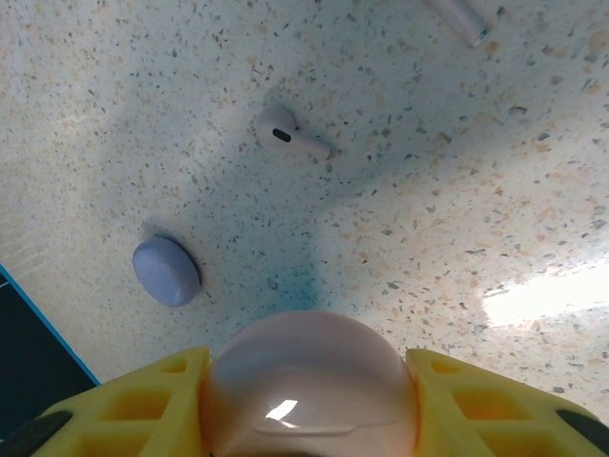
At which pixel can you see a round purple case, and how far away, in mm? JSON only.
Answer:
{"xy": [166, 271], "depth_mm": 228}

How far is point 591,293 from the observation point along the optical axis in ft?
0.398

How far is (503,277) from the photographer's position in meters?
0.135

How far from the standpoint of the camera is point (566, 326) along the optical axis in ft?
0.429

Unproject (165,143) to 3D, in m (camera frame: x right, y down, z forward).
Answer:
(-0.076, -0.048, 0.202)

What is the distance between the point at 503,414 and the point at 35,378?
671 mm

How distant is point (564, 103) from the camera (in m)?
0.102

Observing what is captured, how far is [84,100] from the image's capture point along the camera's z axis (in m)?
0.223

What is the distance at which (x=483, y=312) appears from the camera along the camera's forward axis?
146mm

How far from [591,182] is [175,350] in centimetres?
31.7

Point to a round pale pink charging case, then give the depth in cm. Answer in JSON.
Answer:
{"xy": [310, 376], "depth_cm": 7.3}

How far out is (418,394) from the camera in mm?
76

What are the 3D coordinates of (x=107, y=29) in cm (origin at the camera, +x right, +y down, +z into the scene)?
(-9.9, -10.2, 18.4)

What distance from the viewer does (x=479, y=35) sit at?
0.102 m

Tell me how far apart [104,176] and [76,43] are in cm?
8.4

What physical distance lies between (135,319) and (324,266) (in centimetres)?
24.0

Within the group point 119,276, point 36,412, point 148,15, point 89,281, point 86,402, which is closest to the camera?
point 86,402

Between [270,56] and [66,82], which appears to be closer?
[270,56]

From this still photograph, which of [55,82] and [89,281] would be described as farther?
[89,281]
